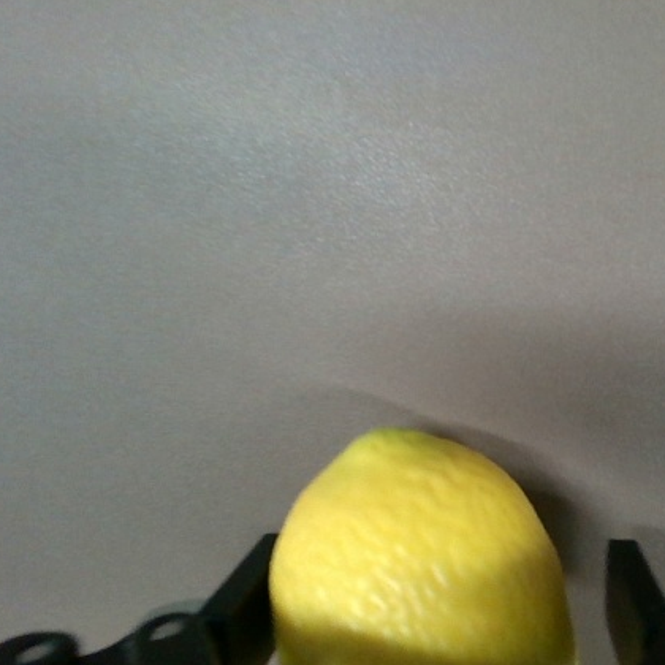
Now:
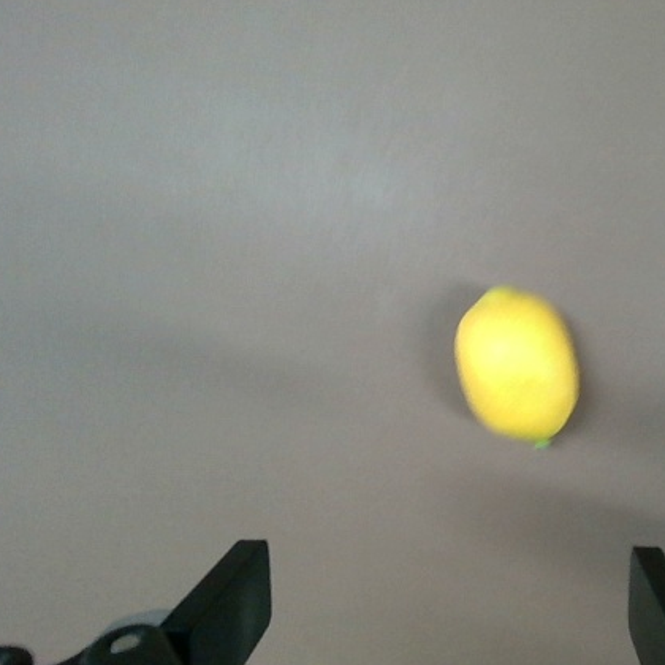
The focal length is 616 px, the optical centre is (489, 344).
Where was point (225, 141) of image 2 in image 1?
out of view
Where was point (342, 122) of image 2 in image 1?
[56, 29]
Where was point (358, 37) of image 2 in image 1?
out of view
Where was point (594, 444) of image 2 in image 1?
out of view
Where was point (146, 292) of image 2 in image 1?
out of view
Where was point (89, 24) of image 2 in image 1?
out of view
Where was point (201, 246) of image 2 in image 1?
out of view
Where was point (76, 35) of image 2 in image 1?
out of view
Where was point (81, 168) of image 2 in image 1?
out of view
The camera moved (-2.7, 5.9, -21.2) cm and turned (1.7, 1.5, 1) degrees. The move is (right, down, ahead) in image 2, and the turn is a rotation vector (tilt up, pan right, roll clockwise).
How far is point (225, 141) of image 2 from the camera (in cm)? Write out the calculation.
Same point in image 1: out of view, so can't triangulate
Depth ≈ 37.0 cm
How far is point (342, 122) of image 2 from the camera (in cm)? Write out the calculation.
Same point in image 1: (56, 29)
Lens distortion: small
Without the rotation = (56, 29) rotated by (-1.7, -1.5, -1) degrees = (33, 54)
Disparity in x = 33 − 342 = -309 px
Pixels from centre = 33 − 489 = -456 px
Depth = (focal length × move right − pixels from centre × move ahead) ÷ disparity = (616 × (-2.7) − (-456) × (-21.2)) ÷ (-309) = (-1663.2 − 9667.2) ÷ (-309) = -11330.4 ÷ (-309) = 36.7 cm
